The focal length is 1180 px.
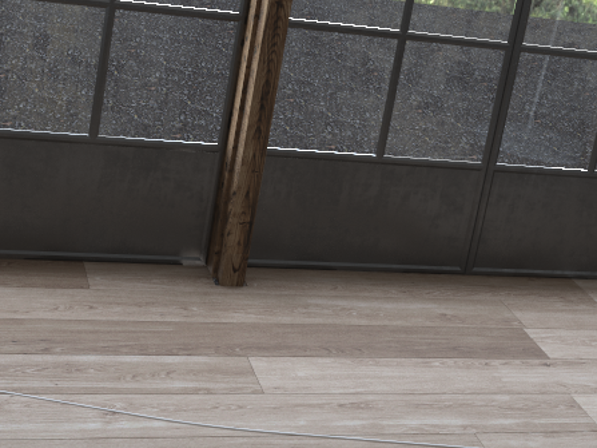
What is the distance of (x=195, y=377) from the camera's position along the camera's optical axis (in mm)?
3255

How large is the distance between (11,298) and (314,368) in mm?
900

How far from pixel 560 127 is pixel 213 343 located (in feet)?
4.88

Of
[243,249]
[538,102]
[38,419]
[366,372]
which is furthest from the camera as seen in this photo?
[538,102]

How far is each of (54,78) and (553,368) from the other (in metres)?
1.75

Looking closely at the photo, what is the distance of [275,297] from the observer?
12.5ft

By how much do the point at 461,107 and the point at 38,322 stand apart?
1549 millimetres

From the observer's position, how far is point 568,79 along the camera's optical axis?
13.3ft

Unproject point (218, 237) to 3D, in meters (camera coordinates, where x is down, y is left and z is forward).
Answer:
(0.04, 0.25, 3.83)

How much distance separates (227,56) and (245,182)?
396 mm

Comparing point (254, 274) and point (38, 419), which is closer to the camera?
point (38, 419)

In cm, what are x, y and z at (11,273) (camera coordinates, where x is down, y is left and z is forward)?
(14, 87, 365)

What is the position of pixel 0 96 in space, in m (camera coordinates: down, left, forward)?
(-0.38, 0.89, 3.53)

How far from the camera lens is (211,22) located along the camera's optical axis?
3.61m

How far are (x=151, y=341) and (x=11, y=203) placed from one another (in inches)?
26.4

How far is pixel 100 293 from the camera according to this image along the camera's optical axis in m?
3.63

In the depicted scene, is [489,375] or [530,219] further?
[530,219]

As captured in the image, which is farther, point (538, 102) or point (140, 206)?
point (538, 102)

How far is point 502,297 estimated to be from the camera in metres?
4.10

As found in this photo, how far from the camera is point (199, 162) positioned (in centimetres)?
379

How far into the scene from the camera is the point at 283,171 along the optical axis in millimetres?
3883

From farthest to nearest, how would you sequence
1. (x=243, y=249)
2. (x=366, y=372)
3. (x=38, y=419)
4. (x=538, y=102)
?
(x=538, y=102), (x=243, y=249), (x=366, y=372), (x=38, y=419)

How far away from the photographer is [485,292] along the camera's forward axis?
4119 millimetres
